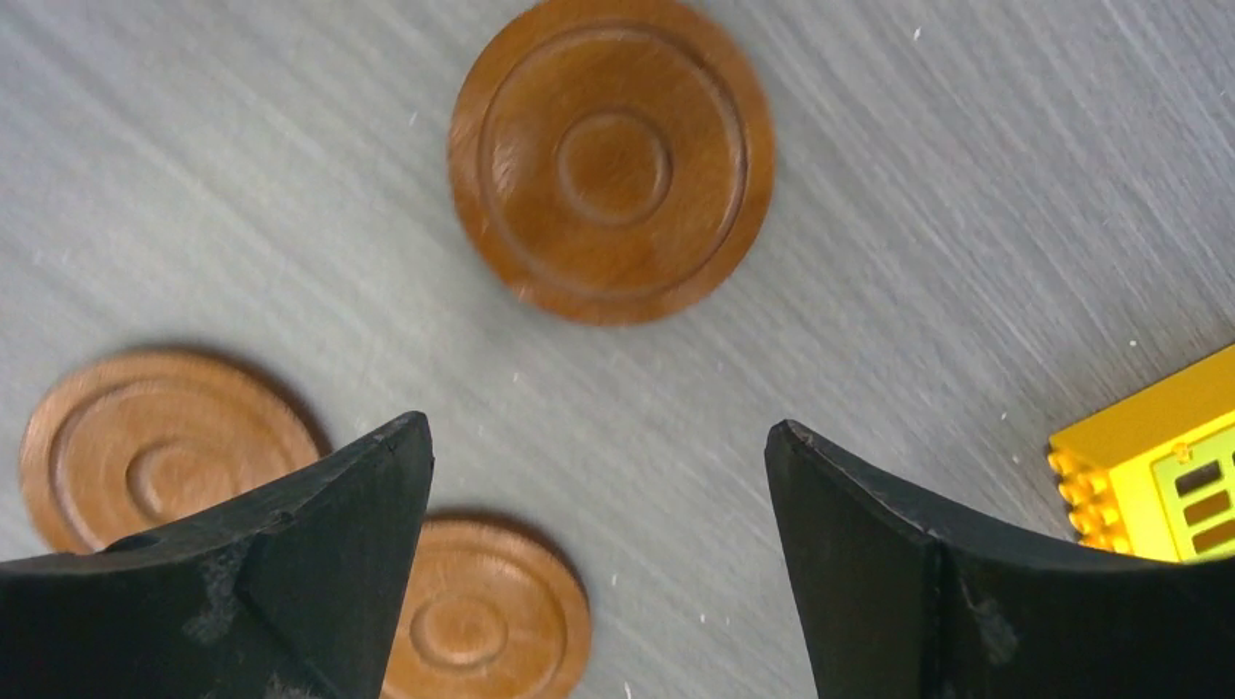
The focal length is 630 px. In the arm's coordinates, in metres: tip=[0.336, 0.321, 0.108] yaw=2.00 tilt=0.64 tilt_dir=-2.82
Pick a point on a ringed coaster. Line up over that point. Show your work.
Ringed coaster: pixel (615, 139)
Going straight down, the gripper lands at: (581, 348)
Error right in the picture ≈ 0.012 m
Error up in the picture ≈ 0.075 m
Picture right, in the arm's axes = (cos(yaw), sin(yaw)) = (cos(2.00), sin(2.00)) = (-0.416, 0.909)
Picture up, in the arm's axes = (-sin(yaw), cos(yaw)) = (-0.909, -0.416)
Move = error right * picture right + error up * picture up = 0.012 * (-0.416, 0.909) + 0.075 * (-0.909, -0.416) = (-0.073, -0.020) m
New position = tip + move = (0.336, 0.321) + (-0.073, -0.020) = (0.263, 0.301) m
Distance to move = sqrt((-0.073)^2 + (-0.020)^2) = 0.076 m
Lined up before moving (within 0.02 m)? 0.076 >= 0.02, so no
